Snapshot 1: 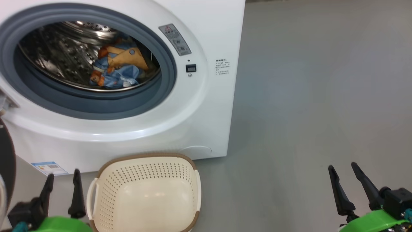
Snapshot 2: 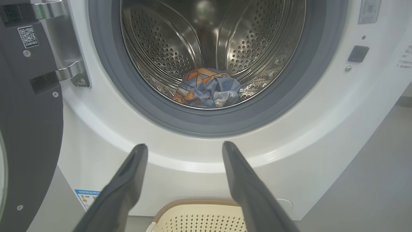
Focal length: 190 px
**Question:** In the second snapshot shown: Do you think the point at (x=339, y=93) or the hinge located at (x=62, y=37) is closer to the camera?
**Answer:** The hinge located at (x=62, y=37)

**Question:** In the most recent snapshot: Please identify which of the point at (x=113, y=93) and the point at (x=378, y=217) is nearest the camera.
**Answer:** The point at (x=113, y=93)

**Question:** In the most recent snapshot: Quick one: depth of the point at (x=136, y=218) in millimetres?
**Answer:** 481 millimetres

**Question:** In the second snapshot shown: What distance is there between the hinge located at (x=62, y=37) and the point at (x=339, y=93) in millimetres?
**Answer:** 401 millimetres

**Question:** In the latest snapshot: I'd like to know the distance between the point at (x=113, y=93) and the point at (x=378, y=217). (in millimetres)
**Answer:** 773 millimetres

